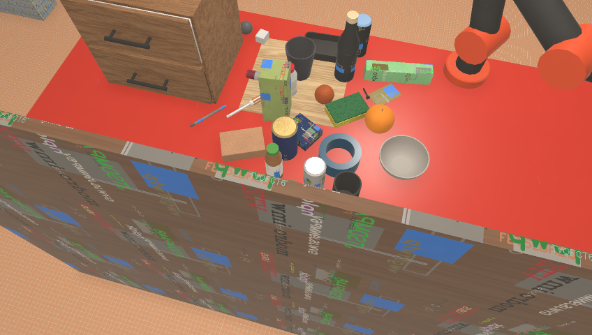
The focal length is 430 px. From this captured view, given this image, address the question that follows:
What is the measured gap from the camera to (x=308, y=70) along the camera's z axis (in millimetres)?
1255

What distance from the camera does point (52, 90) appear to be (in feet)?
4.179

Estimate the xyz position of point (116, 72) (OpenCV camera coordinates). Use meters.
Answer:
(-0.515, -0.271, 1.221)

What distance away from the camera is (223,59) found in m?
1.226

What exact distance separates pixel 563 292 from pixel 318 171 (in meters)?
0.551

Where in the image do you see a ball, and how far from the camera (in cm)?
[324,94], 120.1 cm

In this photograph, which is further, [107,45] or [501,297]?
[107,45]

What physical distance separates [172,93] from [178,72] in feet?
0.368

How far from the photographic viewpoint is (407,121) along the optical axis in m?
1.219

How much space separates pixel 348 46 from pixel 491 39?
0.375 meters

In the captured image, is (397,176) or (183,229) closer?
(183,229)

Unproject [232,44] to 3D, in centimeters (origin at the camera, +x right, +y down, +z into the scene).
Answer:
(-19.0, -36.6, 126.7)

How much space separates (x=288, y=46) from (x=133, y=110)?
48.7 centimetres

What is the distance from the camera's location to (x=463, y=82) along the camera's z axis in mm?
1252

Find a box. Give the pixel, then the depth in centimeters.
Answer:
[242,144], 114.3 centimeters

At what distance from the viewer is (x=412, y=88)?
1.276 m

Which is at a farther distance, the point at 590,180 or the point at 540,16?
the point at 590,180

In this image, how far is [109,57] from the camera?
1.163 meters

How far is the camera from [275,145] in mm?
1026

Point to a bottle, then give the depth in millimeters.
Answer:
(348, 49), 1168 millimeters
